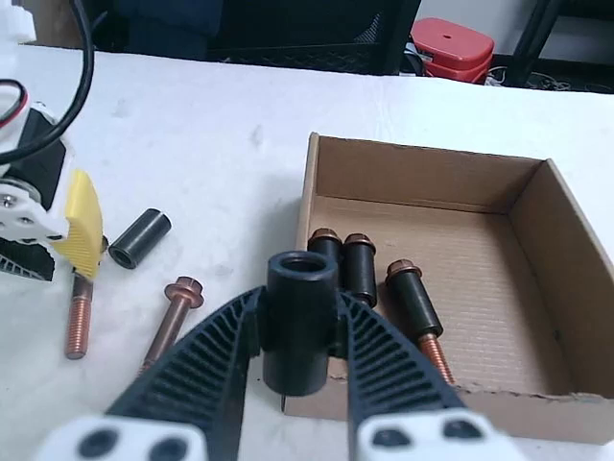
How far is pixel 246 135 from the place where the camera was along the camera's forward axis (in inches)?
15.48

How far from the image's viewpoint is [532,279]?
0.314m

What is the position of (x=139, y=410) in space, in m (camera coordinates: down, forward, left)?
(0.034, 0.083, 0.033)

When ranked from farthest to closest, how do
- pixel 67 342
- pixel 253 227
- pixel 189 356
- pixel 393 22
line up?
pixel 393 22, pixel 253 227, pixel 67 342, pixel 189 356

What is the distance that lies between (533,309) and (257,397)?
0.636 ft

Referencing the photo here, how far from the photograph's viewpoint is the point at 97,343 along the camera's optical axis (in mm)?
235

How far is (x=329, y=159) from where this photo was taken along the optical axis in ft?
1.062

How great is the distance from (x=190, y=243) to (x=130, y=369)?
0.093 m

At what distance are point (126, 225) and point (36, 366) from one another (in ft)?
0.352

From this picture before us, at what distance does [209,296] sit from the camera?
267mm

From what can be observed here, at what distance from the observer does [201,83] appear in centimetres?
44.9

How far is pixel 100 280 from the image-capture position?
0.857 ft

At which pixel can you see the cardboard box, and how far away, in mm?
(422, 173), 329 mm

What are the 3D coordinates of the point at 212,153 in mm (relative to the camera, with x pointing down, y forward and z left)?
(-66, 369, 87)

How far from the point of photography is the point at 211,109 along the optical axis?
0.416 meters

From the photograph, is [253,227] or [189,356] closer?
[189,356]

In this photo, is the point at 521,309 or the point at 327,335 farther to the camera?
the point at 521,309

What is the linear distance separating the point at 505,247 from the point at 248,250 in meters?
0.195
